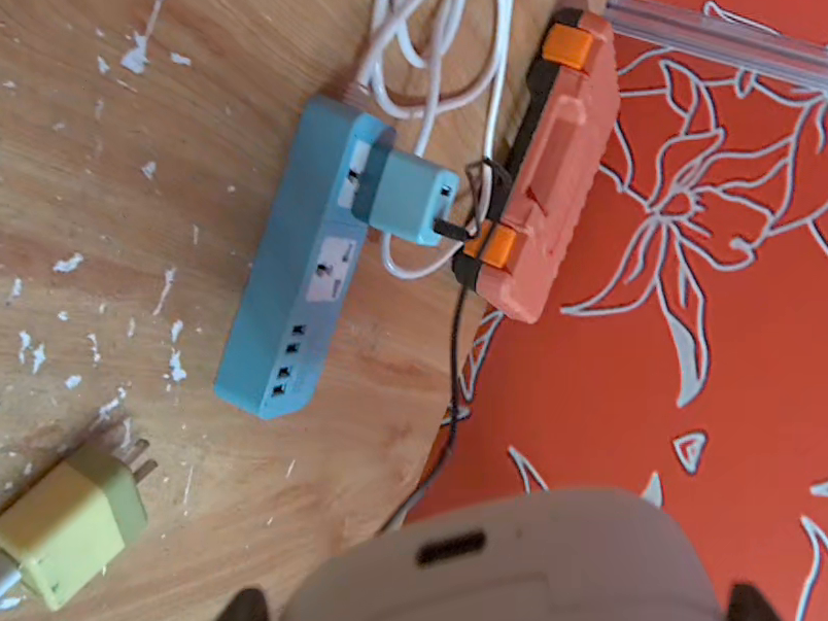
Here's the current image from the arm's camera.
To set a block down between the blue power strip and the plug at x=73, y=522 in the image, which side of the plug should it go on, left or right?
=> right
Of the blue power strip or the plug, which would a right-moving sweep hit last?
=> the blue power strip
